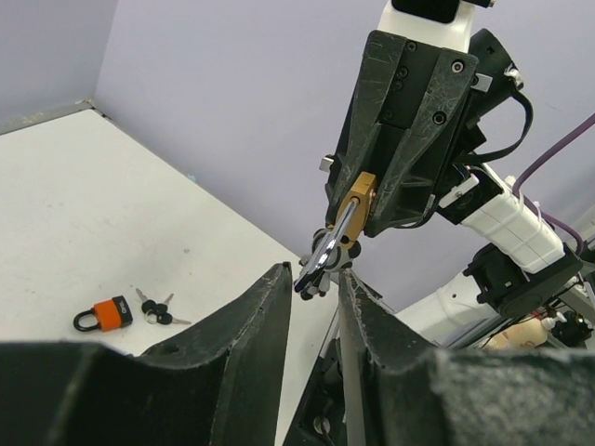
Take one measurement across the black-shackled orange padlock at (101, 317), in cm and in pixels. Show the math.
True size ~ 4.4 cm
Opposite edges: (97, 303), (106, 331)
Size in pixels = sqrt((106 - 97)**2 + (331 - 303)**2) = 29 px
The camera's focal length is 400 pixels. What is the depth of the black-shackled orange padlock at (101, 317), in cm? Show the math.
Distance from the camera = focal length * true size / size in pixels = 400 * 4.4 / 29 = 60.7 cm
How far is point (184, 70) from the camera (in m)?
0.844
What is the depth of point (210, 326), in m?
0.088
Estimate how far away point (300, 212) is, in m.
0.929
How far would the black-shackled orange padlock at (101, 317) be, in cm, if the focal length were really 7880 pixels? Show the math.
Distance from the camera = focal length * true size / size in pixels = 7880 * 4.4 / 29 = 1195.6 cm
